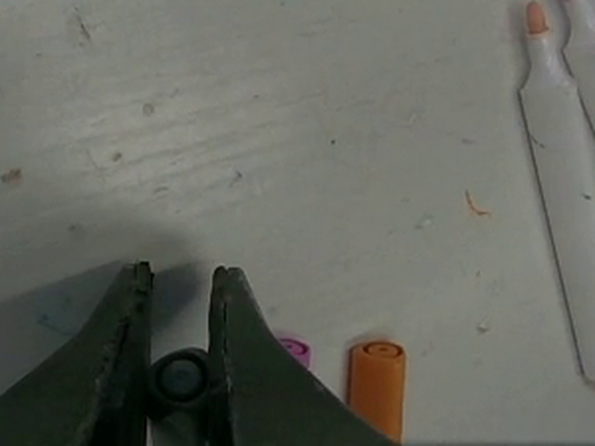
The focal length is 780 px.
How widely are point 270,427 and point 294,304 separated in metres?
0.092

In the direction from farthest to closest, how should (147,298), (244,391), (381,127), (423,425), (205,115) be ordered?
(423,425) → (381,127) → (205,115) → (147,298) → (244,391)

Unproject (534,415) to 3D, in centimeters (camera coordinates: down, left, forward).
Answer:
(5.2, -6.4, 21.9)

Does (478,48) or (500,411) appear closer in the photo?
(478,48)

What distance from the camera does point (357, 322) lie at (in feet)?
0.594

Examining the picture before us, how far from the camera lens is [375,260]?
179 millimetres

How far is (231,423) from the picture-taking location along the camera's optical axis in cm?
8.1

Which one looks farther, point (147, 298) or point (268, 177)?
point (268, 177)

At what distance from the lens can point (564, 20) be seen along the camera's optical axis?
190 mm

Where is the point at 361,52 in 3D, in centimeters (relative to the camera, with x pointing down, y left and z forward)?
(-3.6, -1.4, 16.4)

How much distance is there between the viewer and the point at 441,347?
19.6cm

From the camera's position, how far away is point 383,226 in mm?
178

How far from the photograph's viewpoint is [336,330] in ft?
0.585

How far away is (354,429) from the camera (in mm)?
81

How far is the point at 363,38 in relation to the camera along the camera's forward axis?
6.43 inches

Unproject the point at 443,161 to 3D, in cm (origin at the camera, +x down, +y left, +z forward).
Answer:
(-1.4, -3.4, 18.2)

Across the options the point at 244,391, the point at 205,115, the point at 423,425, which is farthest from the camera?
the point at 423,425

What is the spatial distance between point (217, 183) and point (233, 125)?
0.039 ft

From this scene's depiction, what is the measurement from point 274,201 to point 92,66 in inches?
1.88

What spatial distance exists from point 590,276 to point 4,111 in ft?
0.489

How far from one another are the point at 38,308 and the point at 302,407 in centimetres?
7.6

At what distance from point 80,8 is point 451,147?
0.091 meters

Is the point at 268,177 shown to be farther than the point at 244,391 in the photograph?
Yes
